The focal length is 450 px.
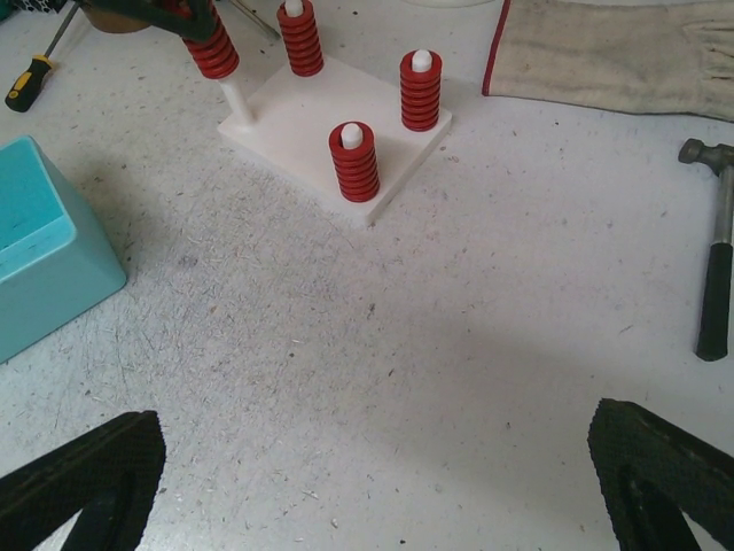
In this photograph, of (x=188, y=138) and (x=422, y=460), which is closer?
(x=422, y=460)

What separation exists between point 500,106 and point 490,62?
0.039 m

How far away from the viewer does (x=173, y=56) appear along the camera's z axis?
0.436m

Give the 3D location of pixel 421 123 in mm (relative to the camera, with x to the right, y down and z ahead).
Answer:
(45, -116, 345)

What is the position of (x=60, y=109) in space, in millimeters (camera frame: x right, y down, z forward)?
(-286, -154, 415)

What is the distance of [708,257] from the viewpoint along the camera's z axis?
0.994ft

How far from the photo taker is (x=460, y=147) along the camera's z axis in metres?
0.360

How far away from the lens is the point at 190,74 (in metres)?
0.423

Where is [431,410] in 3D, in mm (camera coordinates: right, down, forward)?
(42, 84, 274)

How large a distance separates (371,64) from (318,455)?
335 mm

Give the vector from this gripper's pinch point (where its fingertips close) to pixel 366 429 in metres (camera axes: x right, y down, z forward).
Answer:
(0.001, 0.062, 0.176)

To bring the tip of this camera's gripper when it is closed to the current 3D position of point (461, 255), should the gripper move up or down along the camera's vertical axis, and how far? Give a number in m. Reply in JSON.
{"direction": "up", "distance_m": 0.046}

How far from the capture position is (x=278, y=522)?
0.253m

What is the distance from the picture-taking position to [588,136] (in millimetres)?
355

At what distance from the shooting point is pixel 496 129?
365 mm

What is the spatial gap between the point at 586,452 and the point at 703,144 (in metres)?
0.243

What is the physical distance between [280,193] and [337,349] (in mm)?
137

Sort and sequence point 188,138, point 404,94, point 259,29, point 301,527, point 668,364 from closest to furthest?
point 301,527 → point 668,364 → point 404,94 → point 188,138 → point 259,29

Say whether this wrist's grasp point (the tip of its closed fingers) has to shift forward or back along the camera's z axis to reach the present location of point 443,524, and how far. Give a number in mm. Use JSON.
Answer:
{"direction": "forward", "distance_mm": 152}

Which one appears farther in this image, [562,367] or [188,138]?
[188,138]

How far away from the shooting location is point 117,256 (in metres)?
0.340

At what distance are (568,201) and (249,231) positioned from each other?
24.1cm

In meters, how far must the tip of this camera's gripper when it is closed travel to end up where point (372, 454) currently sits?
0.186

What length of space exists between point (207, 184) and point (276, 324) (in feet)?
0.459

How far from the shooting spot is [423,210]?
13.25 inches

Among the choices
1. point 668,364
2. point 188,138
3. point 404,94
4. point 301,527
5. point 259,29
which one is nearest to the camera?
point 301,527

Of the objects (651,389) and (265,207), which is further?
(265,207)
